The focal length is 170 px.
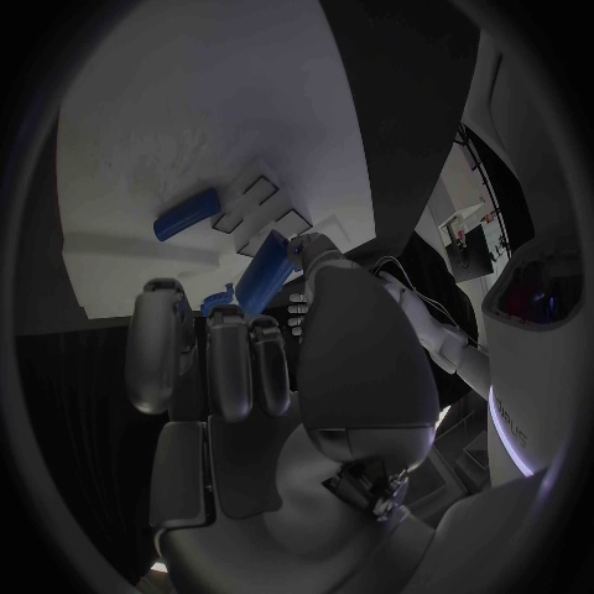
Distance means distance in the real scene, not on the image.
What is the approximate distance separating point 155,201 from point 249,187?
2.64 inches

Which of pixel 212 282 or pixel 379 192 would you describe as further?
pixel 212 282

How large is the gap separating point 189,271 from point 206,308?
0.173 meters

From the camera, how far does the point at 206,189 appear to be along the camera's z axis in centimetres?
9.8

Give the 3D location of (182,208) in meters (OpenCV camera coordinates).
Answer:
(-0.078, -0.050, 0.096)

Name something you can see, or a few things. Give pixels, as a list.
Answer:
- board [186,110]

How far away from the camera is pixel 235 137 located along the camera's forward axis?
2.92 inches

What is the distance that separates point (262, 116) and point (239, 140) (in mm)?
18

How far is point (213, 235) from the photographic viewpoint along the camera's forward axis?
14.6 centimetres

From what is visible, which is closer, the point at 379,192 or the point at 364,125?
the point at 364,125

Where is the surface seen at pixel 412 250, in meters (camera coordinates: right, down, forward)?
(0.900, -0.280, 1.041)

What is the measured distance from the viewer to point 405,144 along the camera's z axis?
105 millimetres

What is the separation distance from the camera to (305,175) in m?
0.118

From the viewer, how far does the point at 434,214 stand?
103.1cm

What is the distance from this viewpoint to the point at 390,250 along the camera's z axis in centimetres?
46.4

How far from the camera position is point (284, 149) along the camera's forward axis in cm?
9.2

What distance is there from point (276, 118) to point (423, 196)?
10.04 inches
